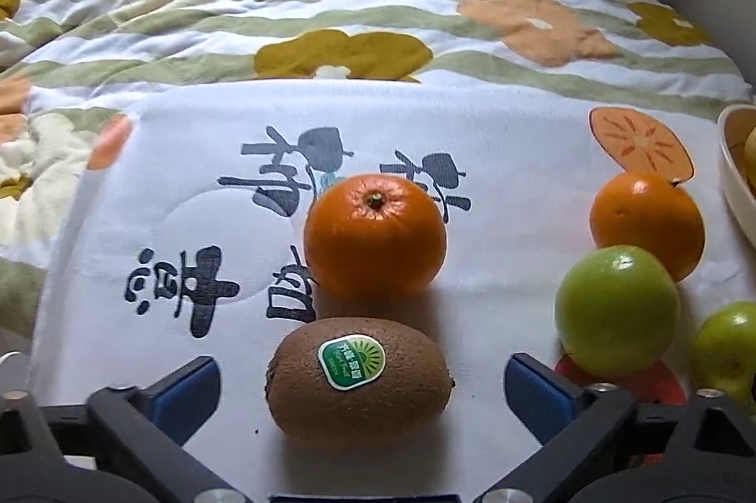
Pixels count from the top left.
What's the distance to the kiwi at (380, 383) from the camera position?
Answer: 15.2cm
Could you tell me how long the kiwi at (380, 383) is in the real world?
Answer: 6.5cm
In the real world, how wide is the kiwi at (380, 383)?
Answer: 4.3cm
